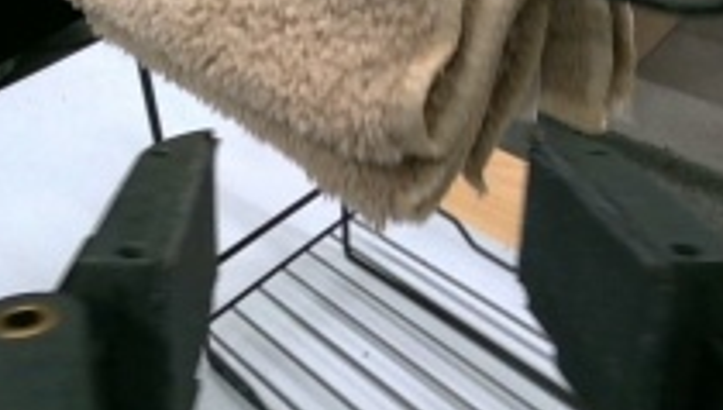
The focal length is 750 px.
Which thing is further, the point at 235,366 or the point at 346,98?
the point at 235,366

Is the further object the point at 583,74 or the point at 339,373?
the point at 339,373

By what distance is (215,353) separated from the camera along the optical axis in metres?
0.40

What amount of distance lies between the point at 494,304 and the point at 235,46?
0.29 metres

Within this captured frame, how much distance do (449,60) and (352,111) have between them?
0.069 ft

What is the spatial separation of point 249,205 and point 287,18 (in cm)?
33.9

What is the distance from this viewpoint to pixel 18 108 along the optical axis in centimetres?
56.6

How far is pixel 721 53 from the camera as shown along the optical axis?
172.4cm

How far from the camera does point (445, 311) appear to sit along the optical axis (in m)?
0.42

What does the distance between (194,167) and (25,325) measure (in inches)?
1.22

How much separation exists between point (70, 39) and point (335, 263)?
156.4 centimetres

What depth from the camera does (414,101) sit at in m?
0.13

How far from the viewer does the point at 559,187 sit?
9.1 centimetres

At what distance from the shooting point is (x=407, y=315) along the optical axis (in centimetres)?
41.9

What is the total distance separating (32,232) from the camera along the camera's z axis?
468 mm

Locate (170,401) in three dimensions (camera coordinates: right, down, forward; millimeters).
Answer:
(-19, 19, 74)

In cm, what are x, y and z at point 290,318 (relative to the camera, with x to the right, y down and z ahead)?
(-3.9, 6.2, 41.7)

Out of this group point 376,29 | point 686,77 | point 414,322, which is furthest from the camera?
point 686,77

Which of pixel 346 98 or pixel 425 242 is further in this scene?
pixel 425 242

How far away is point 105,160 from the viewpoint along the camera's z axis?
1.708ft

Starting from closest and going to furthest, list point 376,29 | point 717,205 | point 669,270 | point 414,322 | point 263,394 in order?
point 669,270, point 376,29, point 263,394, point 414,322, point 717,205

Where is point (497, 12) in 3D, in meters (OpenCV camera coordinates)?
(0.024, -0.034, 0.130)

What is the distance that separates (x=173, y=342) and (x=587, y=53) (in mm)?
106
